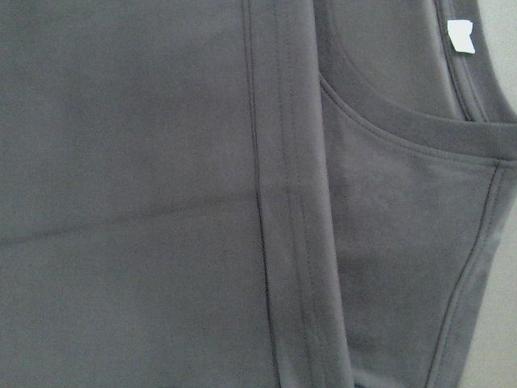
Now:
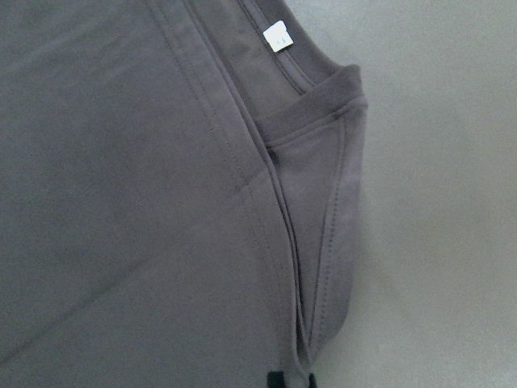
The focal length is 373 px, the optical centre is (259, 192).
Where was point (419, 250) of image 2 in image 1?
out of view
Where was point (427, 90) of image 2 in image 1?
out of view
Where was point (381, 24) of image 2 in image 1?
out of view
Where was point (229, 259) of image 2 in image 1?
[362, 336]
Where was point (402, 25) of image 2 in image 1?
out of view
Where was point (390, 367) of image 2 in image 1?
out of view
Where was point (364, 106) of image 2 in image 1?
out of view
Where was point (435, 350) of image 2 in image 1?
out of view
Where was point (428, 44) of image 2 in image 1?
out of view
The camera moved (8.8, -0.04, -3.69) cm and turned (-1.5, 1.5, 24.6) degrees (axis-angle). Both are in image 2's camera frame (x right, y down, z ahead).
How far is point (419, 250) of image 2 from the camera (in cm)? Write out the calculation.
Match in image 1: out of view, so can't triangulate
Estimated depth ≈ 21.4 cm
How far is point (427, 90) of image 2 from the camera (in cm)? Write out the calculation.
Match in image 1: out of view, so can't triangulate
Estimated depth ≈ 22.2 cm
